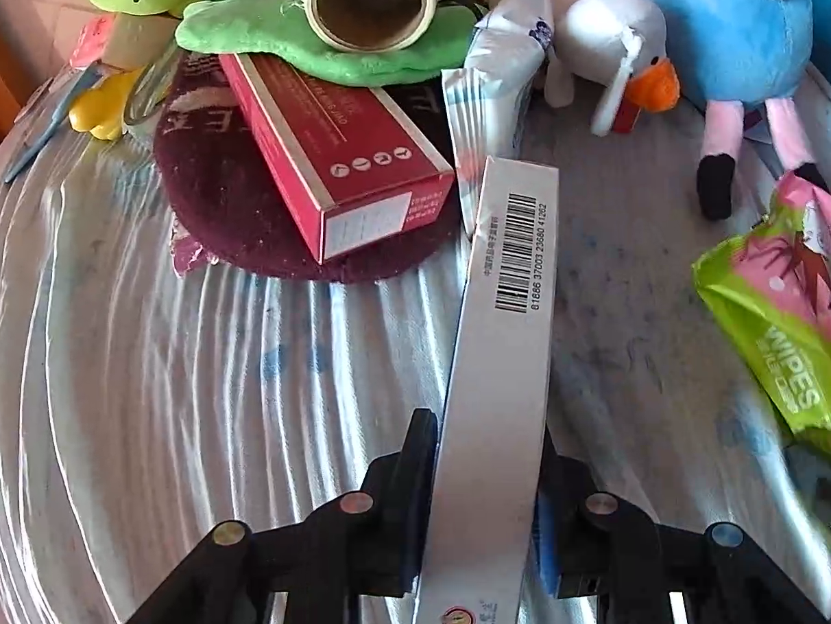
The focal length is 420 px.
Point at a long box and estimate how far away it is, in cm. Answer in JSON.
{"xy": [493, 432], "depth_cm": 9.3}
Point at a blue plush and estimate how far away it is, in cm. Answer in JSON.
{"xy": [736, 42], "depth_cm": 11.6}
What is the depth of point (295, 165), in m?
0.10
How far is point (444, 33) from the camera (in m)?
0.12
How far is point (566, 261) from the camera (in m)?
0.15
